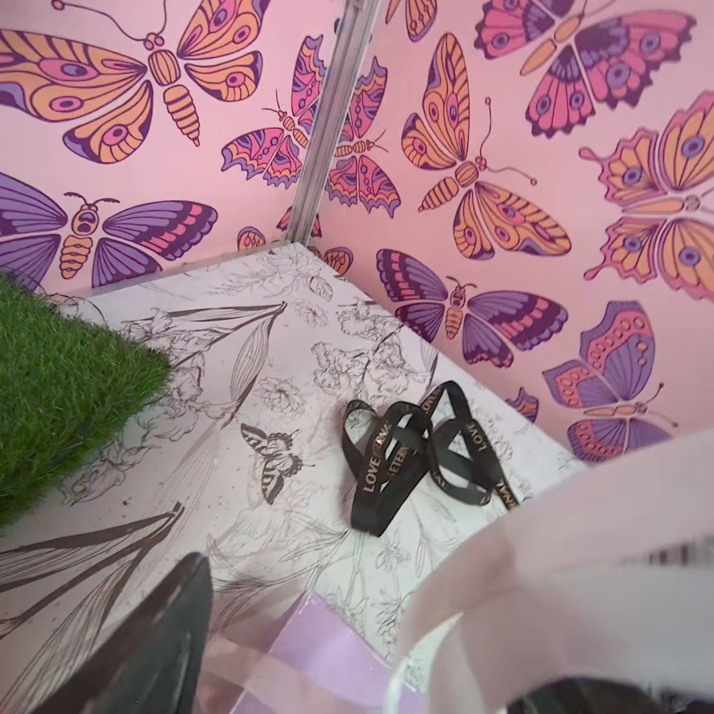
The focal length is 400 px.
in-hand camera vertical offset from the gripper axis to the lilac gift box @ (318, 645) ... Down: 18 cm
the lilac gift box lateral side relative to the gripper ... Left
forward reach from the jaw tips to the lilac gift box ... 8 cm
